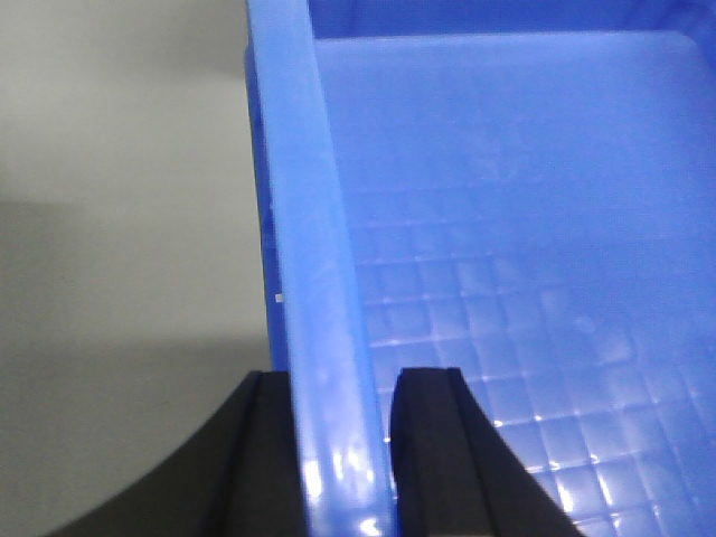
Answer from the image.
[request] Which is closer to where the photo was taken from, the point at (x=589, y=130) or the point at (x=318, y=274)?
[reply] Going with the point at (x=318, y=274).
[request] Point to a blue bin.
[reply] (x=503, y=224)
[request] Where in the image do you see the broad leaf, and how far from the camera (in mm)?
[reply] I don't see any broad leaf in this image.
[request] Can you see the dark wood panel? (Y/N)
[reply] N.
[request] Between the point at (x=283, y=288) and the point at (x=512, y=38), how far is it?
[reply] Close to 318 millimeters.
